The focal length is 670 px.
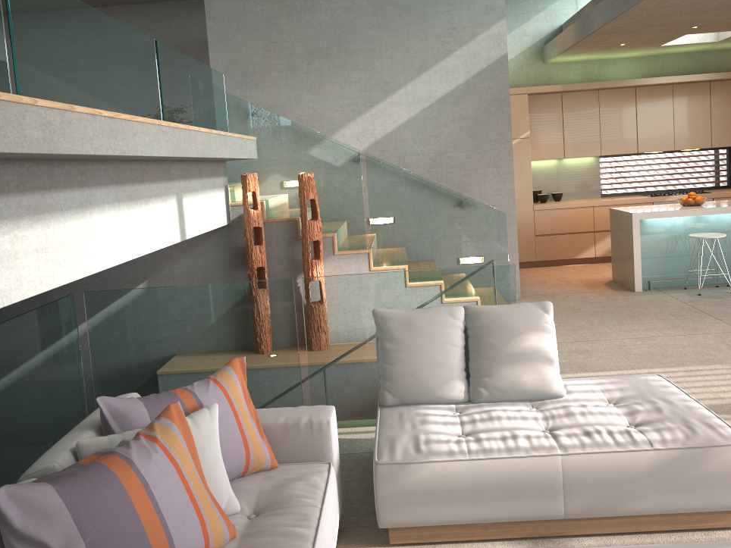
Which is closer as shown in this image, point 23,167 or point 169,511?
point 169,511

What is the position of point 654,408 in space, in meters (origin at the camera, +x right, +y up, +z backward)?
(1.36, -0.63, -3.21)

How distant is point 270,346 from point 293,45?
4248mm

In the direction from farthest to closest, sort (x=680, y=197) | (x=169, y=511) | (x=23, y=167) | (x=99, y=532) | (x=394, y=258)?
(x=680, y=197), (x=394, y=258), (x=23, y=167), (x=169, y=511), (x=99, y=532)

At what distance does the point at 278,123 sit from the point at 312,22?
179cm

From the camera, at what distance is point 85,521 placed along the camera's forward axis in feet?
6.29

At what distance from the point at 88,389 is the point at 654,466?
17.6ft

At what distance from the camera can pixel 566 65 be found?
9717 millimetres

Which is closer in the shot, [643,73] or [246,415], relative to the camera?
[246,415]

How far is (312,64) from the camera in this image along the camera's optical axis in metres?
7.31

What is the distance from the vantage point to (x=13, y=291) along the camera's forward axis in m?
2.71

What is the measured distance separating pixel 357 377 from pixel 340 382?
0.11 m

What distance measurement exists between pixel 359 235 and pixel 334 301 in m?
2.13

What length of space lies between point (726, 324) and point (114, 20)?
5524mm

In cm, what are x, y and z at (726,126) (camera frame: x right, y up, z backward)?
(516, 211, -938)

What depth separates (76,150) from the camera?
8.71 feet

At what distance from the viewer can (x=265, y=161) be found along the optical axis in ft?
20.3

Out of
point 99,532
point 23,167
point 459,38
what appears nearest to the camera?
point 99,532

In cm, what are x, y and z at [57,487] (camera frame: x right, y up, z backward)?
(-85, -59, -192)

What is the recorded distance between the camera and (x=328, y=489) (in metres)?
2.74

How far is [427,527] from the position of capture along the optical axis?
2968 mm

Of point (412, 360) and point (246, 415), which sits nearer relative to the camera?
point (246, 415)

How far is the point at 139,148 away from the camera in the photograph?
3.30 meters
